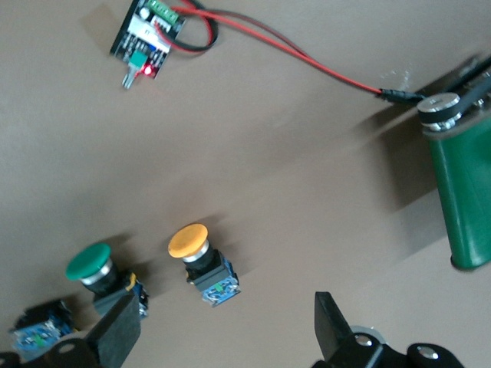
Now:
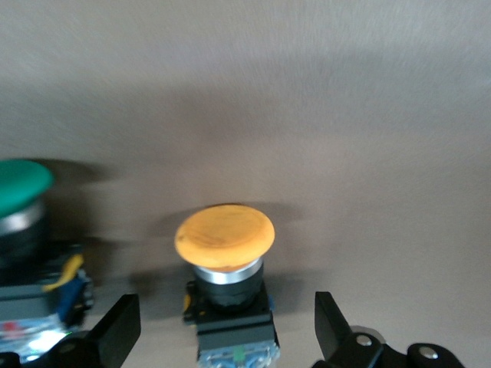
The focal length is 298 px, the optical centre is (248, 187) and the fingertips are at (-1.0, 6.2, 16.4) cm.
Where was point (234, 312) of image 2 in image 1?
[206, 270]
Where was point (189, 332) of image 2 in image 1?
[191, 286]
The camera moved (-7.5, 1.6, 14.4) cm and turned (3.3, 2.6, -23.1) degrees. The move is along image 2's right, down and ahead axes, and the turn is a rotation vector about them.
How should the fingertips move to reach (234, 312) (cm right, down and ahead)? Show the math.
Match in image 1: (206, 270)
Lens distortion: small
Corrected for the turn = (206, 270) rotated by (-3.3, -2.6, 23.1) degrees = (158, 263)
Disparity in x = 158 - 234 = -76 px
Pixels from centre = 158 - 248 = -90 px
Depth = (focal length * move right - pixels from centre * move ahead) / disparity = (298 * (-7.5) - (-90) * 14.4) / (-76) = (-2235 - (-1296)) / (-76) = -939 / (-76) = 12.4 cm
Right of the camera = (x - centre x) * depth / focal length = (234 - 248) * 12.4 / 298 = -0.6 cm
Down from the camera = (y - centre y) * depth / focal length = (312 - 187) * 12.4 / 298 = 5.2 cm
Offset = (right, down, depth) - fingertips = (-0.6, 5.2, 12.4) - (-1.0, 6.2, 16.4) = (0.4, -1.0, -4.0) cm
If I closed now, would that point be between the fingertips? maybe
